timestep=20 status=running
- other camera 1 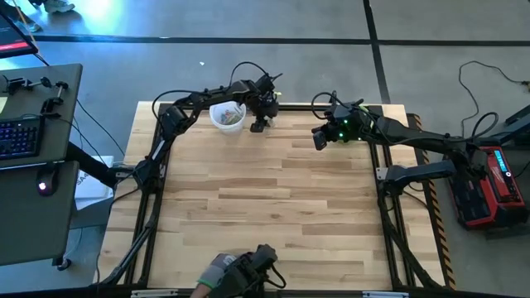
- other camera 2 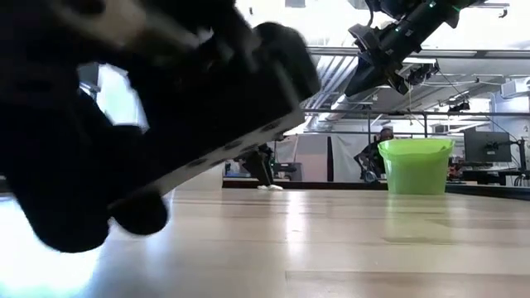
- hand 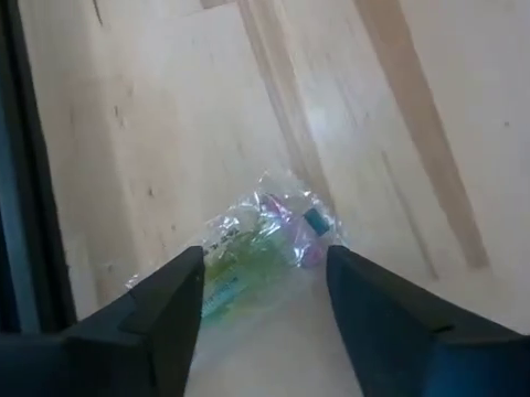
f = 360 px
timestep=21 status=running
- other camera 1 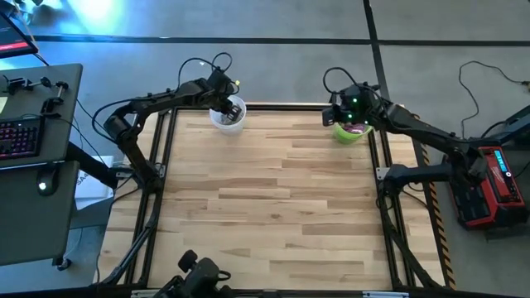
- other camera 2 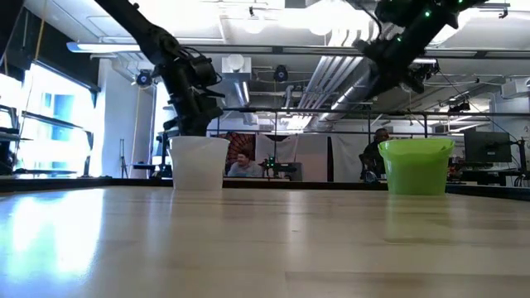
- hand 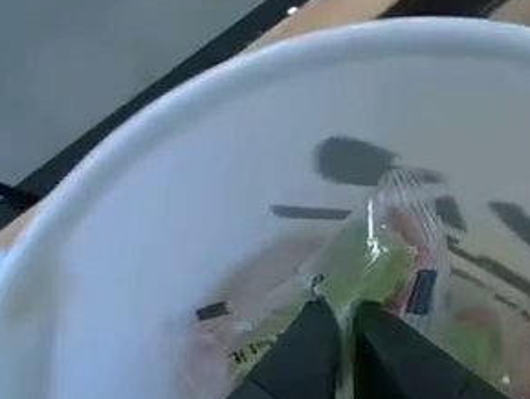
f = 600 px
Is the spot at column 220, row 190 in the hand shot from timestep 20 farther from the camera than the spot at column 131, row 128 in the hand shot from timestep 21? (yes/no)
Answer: yes
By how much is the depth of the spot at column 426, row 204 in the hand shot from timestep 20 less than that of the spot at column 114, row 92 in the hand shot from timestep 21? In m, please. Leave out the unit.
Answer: 1.018
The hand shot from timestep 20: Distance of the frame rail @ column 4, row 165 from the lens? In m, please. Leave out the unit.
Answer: 0.115
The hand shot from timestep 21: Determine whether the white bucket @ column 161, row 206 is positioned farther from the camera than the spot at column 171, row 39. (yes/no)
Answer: no
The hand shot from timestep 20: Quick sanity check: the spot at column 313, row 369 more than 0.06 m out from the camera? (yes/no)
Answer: yes
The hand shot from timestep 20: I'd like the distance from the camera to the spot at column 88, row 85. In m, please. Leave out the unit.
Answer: 0.129
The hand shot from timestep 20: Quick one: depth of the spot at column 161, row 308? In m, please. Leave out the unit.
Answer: 0.065
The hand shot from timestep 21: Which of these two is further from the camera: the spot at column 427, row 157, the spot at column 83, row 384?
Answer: spot at column 427, row 157
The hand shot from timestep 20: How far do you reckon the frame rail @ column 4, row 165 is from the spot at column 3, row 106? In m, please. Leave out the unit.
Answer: 0.022
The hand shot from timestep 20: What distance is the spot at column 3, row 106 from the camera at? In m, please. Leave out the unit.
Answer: 0.119
